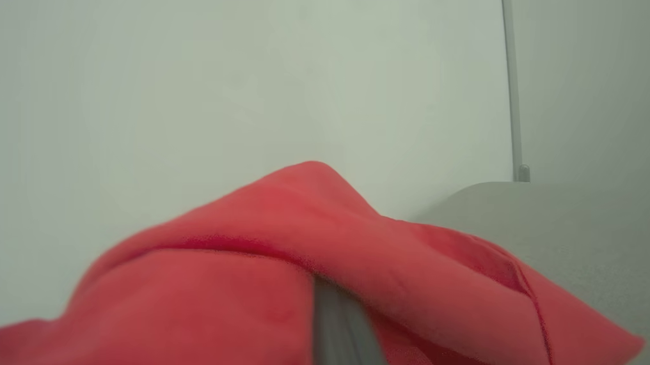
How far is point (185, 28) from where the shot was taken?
0.425 m

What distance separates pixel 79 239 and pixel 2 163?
124mm

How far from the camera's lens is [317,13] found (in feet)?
1.801

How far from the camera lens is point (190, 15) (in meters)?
0.426

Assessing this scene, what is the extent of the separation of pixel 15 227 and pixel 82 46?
23.5 cm

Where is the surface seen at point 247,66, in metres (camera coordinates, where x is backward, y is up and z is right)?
(-0.488, 0.184, -0.123)

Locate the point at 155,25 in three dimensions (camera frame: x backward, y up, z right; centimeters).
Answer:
(-40.2, 21.2, -22.8)

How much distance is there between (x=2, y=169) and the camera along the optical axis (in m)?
0.319

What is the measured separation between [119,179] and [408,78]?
1.944 feet

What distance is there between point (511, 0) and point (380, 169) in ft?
2.089

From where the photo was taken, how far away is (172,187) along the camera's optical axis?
0.440 m

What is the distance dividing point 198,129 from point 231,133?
0.053 metres

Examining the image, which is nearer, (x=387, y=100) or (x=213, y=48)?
(x=213, y=48)

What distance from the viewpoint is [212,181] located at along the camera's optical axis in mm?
473

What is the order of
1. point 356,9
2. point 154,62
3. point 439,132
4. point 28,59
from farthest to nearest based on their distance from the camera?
point 439,132 → point 356,9 → point 154,62 → point 28,59

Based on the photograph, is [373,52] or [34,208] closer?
[34,208]

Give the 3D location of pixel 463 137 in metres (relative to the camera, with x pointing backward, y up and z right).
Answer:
(-0.830, 0.117, 0.364)

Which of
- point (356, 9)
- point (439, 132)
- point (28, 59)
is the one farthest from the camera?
point (439, 132)

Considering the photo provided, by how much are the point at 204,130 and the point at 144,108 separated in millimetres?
86

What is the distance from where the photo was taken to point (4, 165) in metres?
0.321

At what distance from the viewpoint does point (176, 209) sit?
445 millimetres

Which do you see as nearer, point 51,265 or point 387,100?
point 51,265

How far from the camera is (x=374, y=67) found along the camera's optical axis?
0.639 meters
